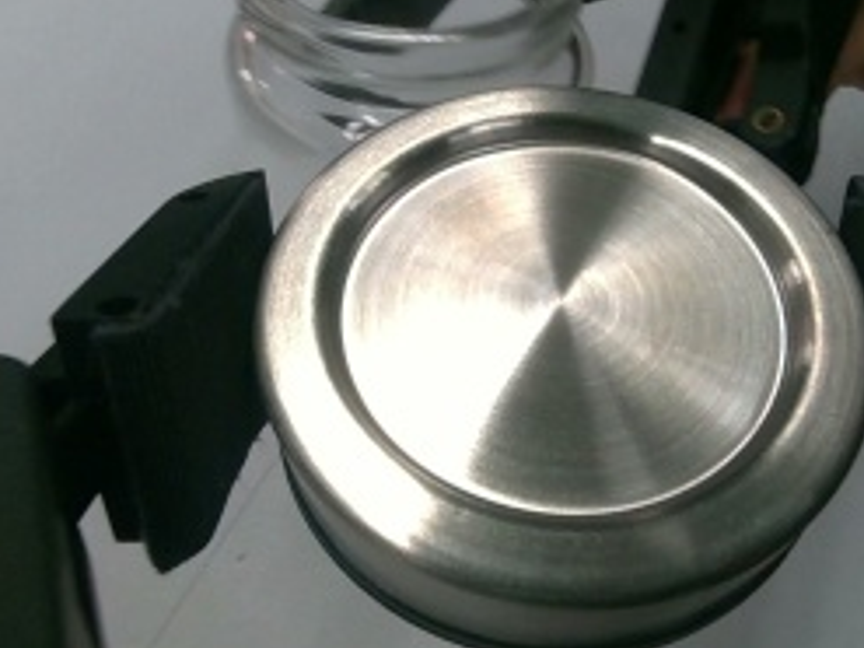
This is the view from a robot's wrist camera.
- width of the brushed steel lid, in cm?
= 6.9
